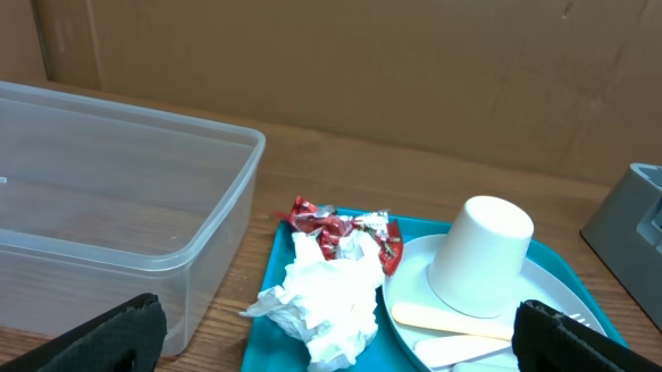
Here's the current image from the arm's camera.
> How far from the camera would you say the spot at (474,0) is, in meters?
~0.499m
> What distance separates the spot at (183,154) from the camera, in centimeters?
~35.9cm
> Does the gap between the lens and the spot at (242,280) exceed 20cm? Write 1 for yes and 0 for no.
1
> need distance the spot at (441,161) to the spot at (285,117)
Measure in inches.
~10.5in
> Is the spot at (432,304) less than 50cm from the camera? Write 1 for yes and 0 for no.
1
